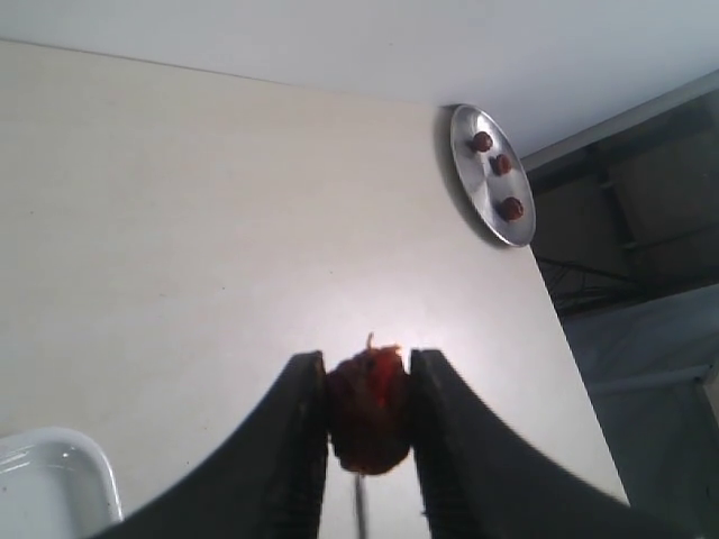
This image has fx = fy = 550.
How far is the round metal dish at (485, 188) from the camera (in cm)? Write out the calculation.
Physical size ≈ 20.3 cm
Opposite edges: (458, 107), (527, 244)
Apparent size = √((527 − 458)² + (244 − 107)²) = 153 px
Depth = focal length × physical size / apparent size = 550 × 20.3 / 153 = 73.0 cm
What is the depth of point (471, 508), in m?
0.064
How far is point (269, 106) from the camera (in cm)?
46.4
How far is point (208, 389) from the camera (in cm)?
33.3
